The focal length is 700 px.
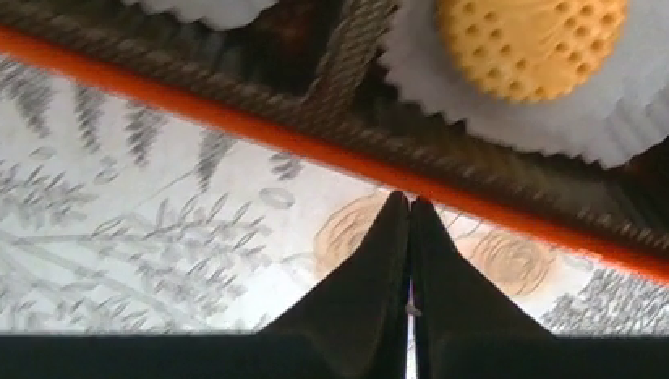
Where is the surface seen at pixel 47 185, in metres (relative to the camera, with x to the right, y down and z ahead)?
(-0.076, -0.002, 0.199)

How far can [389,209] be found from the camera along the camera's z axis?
0.138m

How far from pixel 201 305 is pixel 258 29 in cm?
9.2

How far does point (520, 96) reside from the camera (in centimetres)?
16.7

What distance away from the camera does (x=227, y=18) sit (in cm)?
15.8

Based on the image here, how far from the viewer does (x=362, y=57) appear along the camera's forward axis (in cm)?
15.2

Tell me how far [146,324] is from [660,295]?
6.46 inches

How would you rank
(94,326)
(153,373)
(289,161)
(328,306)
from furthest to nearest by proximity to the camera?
(94,326)
(289,161)
(328,306)
(153,373)

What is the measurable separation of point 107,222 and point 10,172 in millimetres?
28

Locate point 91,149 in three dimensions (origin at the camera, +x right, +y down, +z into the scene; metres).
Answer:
(-0.064, -0.011, 0.195)

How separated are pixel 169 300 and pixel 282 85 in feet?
0.303

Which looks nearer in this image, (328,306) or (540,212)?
(328,306)

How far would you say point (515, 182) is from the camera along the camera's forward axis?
6.30 inches

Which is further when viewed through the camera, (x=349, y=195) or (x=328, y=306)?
(x=349, y=195)

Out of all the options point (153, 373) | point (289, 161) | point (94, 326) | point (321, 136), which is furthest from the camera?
point (94, 326)

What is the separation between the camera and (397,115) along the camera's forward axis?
16.3cm

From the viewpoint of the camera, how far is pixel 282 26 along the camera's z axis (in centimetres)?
16.2

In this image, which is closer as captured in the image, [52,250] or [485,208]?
[485,208]

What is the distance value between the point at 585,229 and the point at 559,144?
0.025 m

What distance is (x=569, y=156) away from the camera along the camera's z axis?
17.6cm

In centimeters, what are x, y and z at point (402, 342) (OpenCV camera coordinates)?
(0.8, 1.7, 7.8)

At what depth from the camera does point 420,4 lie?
162 mm

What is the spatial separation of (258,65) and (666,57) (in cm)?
10.2
